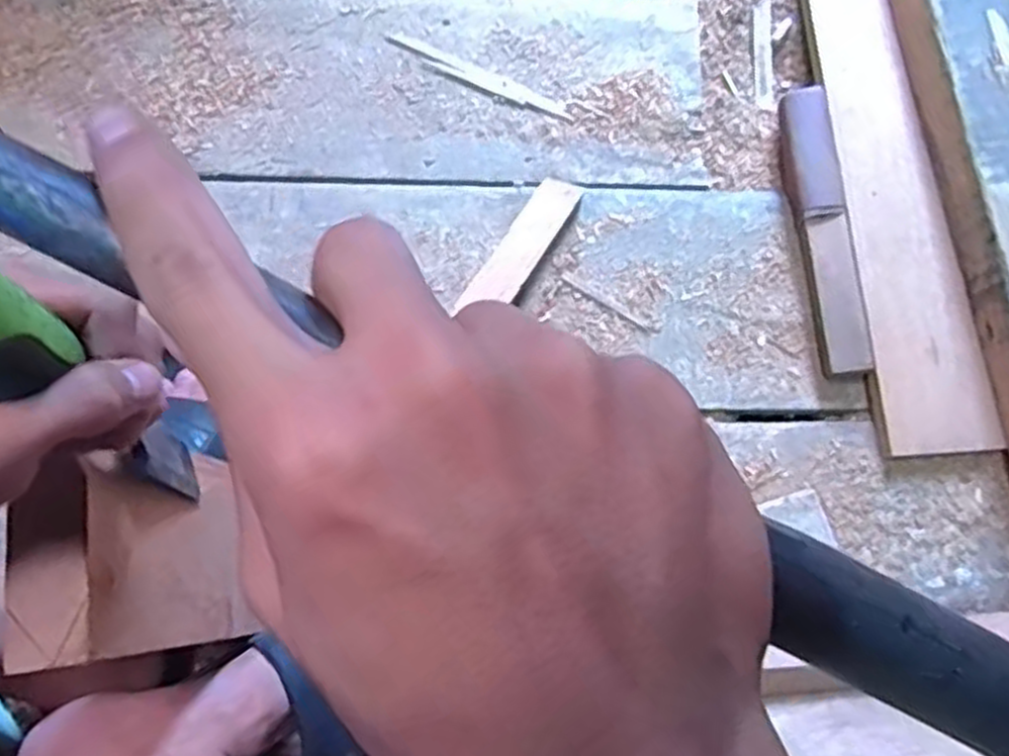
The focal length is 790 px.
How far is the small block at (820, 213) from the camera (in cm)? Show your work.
Endpoints: (795, 88), (851, 377)
Actual size: about 23.3 cm
Size in the image = sqrt((851 - 795)^2 + (377 - 88)^2) = 294 px
Depth = focal length * actual size / size in the image = 790 * 23.3 / 294 = 62.6 cm
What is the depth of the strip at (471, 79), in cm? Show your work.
Endpoints: (385, 38), (572, 117)
Actual size: about 16.8 cm
Size in the image = sqrt((572 - 385)^2 + (117 - 38)^2) = 203 px
Depth = focal length * actual size / size in the image = 790 * 16.8 / 203 = 65.4 cm
